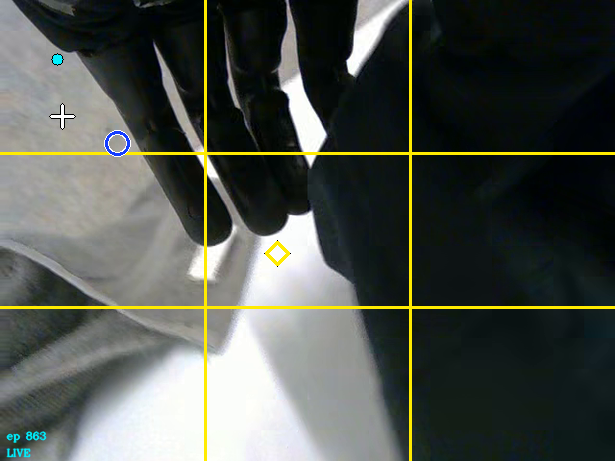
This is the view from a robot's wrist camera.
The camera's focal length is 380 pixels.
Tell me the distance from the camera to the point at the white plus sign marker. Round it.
Estimated at 51 cm.
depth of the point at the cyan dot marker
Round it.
Roughly 49 cm from the viewpoint.
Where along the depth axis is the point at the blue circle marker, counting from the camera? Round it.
Looks like 55 cm.
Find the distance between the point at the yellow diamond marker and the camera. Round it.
I'd say 27 cm.
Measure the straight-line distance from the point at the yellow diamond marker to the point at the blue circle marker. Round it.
Straight line: 41 cm.
